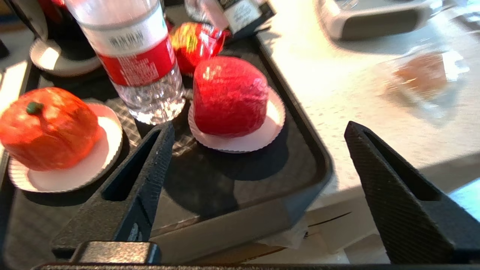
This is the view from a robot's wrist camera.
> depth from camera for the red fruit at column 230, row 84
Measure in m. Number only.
0.21
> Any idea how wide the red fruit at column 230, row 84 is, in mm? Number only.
69
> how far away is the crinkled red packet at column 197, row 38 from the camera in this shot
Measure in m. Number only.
0.29
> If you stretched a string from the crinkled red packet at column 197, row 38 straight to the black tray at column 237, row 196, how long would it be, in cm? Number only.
19
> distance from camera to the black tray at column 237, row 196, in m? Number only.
0.23
